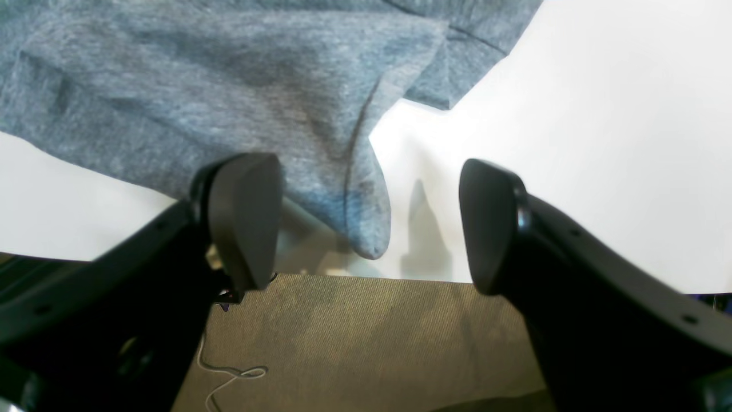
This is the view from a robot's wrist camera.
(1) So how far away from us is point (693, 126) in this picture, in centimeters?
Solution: Depth: 18.6 centimeters.
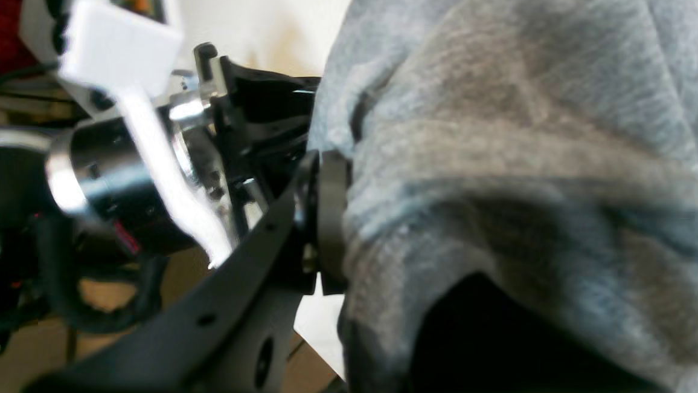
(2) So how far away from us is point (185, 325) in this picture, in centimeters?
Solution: Depth: 5.5 centimeters.
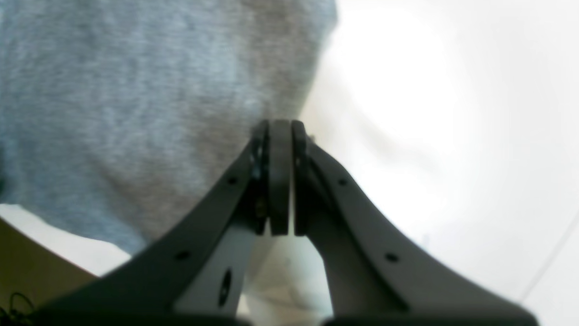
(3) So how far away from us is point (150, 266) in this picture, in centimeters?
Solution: Depth: 5.4 centimeters.
